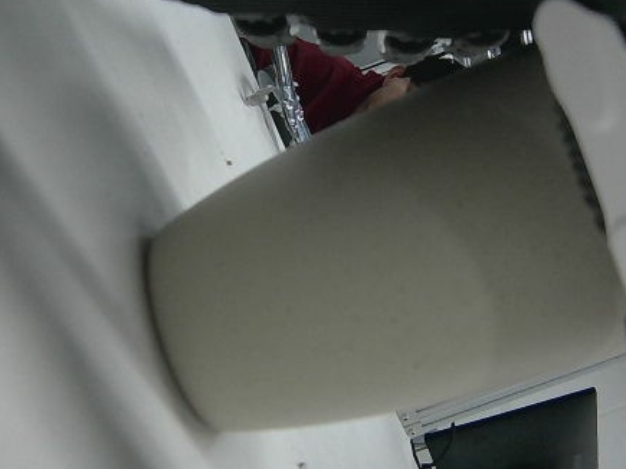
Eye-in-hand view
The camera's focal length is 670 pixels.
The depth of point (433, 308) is 0.124 meters.
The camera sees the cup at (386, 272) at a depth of 0.125 meters.
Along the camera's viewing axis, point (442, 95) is 0.130 meters out.
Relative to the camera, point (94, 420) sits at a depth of 0.111 meters.
